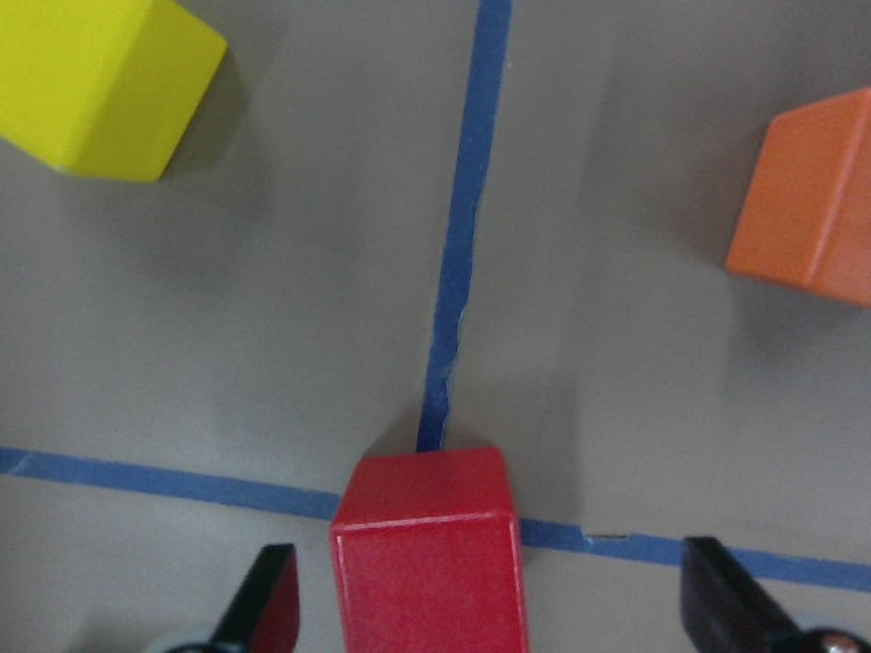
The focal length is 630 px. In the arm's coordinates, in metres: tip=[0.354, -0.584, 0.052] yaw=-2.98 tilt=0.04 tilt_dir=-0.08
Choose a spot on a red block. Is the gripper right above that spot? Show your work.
Red block: at (425, 533)
Spot straight below the gripper: (484, 548)
Offset right in the image ≈ -0.014 m
Offset up in the image ≈ 0.004 m
Image right, in the arm's axes = (cos(yaw), sin(yaw)) = (cos(-2.98), sin(-2.98)) = (-0.987, -0.161)
Image up, in the arm's axes = (-sin(yaw), cos(yaw)) = (0.161, -0.987)
Move = offset right × image right + offset up × image up = -0.014 × (-0.987, -0.161) + 0.004 × (0.161, -0.987) = (0.014, -0.002) m
Goal = tip + move = (0.354, -0.584) + (0.014, -0.002) = (0.368, -0.586) m
Length of the move = √(0.014² + (-0.002)²) = 0.014 m
Lined up (within 0.02 m)? 0.014 < 0.02, so yes
